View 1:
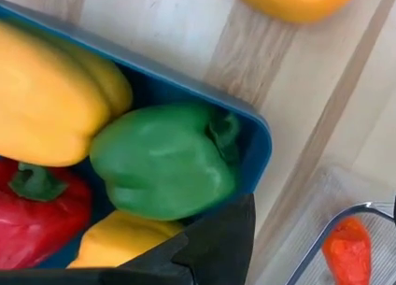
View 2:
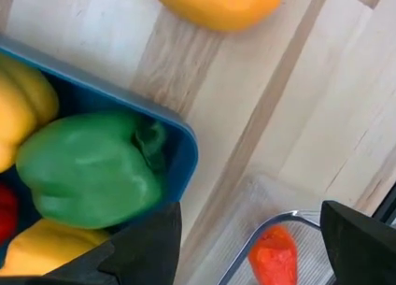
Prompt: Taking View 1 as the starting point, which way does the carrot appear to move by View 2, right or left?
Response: Left

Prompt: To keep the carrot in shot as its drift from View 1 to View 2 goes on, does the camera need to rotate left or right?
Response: Left

